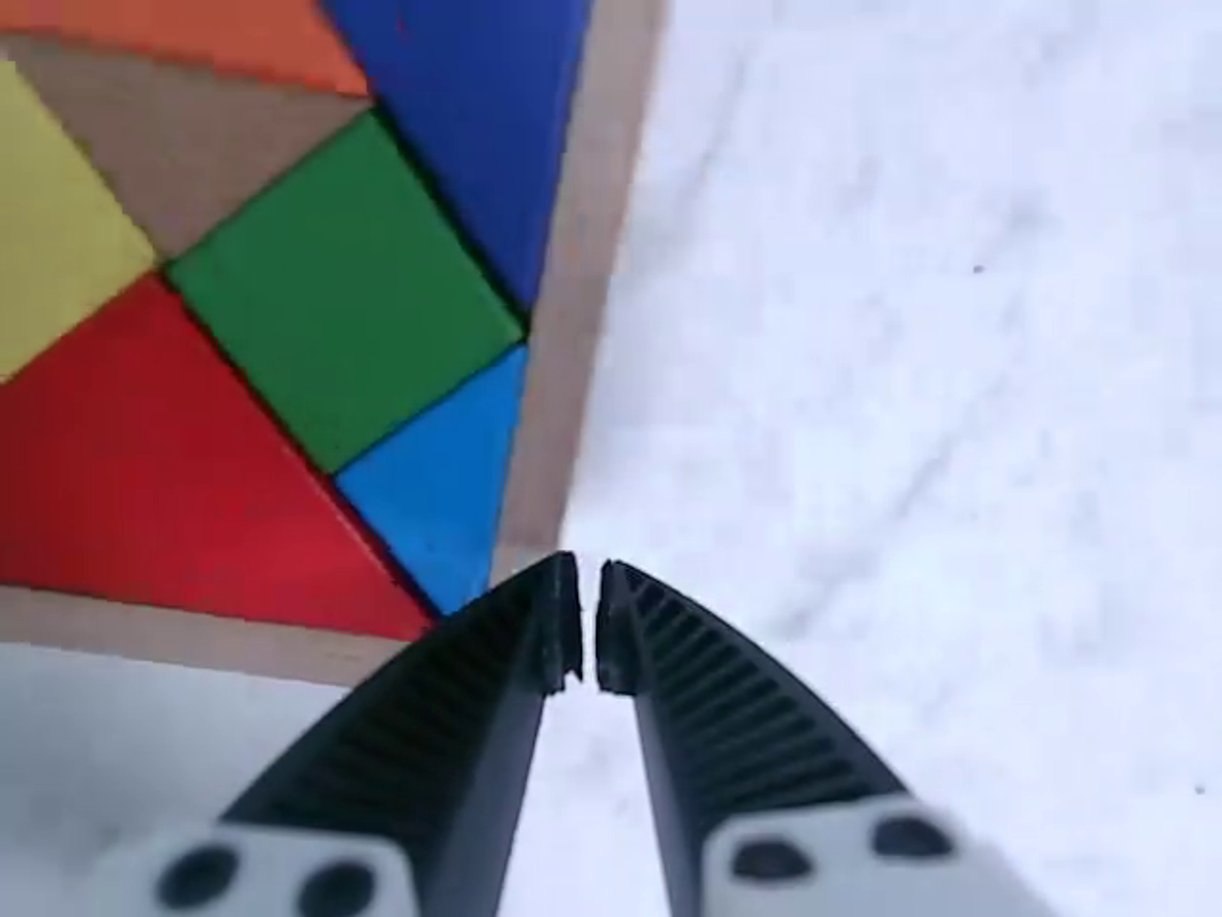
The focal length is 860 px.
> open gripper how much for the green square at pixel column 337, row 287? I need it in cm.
3.7 centimeters
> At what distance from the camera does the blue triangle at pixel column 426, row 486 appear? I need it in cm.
13.2 centimeters
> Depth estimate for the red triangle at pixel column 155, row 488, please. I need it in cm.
13.3 centimeters
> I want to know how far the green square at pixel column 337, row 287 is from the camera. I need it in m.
0.123 meters
